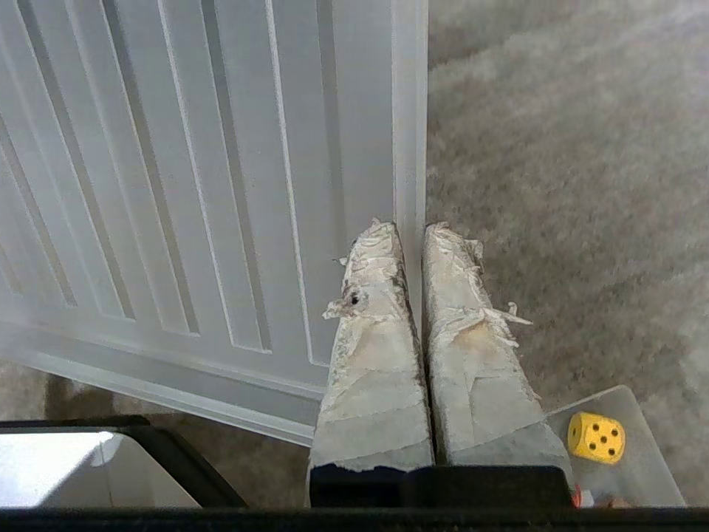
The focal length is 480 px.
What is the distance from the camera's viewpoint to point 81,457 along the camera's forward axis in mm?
390

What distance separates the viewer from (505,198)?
27.21 inches

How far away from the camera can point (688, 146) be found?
27.21 inches

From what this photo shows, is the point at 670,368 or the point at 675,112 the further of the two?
the point at 675,112

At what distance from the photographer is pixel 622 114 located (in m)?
0.71

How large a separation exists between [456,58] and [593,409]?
558 mm

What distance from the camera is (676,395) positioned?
0.60m

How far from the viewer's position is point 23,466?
393 mm

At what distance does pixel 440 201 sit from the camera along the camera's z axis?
27.44 inches

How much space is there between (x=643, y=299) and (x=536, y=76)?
1.235ft

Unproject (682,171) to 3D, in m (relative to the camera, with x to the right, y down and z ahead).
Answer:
(0.482, -0.139, 0.681)

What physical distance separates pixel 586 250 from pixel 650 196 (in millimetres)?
129

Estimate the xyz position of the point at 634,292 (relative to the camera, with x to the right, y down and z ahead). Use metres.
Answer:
(0.383, 0.037, 0.638)

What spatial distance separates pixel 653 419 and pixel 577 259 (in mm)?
226

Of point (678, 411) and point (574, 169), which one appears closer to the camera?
point (678, 411)

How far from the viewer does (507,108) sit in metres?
0.73
